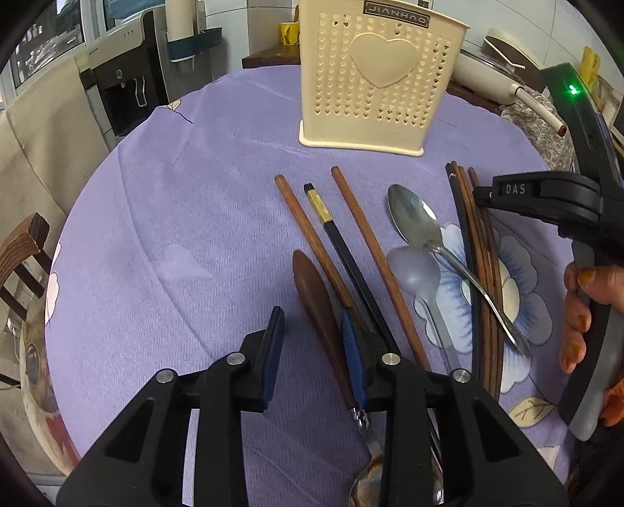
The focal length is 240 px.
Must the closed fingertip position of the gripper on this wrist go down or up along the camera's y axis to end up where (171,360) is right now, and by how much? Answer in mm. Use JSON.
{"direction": "down", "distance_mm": 27}

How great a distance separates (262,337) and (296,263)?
6.1 cm

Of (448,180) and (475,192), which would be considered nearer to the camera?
(475,192)

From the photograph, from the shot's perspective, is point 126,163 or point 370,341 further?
point 126,163

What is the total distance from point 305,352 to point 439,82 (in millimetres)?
233

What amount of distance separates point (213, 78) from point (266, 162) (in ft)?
2.552

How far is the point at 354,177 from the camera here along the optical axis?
19.4cm

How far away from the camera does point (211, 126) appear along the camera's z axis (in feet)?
0.793

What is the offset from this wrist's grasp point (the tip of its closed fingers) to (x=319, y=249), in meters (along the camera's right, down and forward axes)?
(0.005, -0.037, 0.019)

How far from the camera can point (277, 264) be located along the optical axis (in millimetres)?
146

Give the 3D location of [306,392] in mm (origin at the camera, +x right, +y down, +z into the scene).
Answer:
(-3, 71, 106)

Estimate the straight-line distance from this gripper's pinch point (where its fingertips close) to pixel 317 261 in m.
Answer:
0.035

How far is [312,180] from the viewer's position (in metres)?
0.190

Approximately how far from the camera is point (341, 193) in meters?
0.182

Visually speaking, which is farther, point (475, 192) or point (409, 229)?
point (475, 192)

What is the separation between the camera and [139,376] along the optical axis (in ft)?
0.329

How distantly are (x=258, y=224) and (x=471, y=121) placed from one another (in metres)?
0.396

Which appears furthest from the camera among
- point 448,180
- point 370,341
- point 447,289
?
point 448,180

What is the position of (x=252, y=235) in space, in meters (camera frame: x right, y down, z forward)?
(-0.040, -0.011, 0.158)

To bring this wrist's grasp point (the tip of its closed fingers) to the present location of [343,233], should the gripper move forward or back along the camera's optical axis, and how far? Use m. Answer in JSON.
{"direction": "forward", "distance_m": 0.031}

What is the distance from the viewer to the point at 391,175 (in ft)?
0.653

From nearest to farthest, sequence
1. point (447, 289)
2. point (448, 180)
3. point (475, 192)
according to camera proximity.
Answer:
point (447, 289) → point (475, 192) → point (448, 180)

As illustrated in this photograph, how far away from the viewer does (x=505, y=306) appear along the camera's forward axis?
13.1cm

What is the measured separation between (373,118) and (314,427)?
23.7 centimetres

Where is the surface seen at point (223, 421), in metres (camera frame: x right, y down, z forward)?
(-0.022, 0.042, 0.045)

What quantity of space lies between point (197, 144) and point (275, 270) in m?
0.180

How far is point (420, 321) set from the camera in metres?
0.128
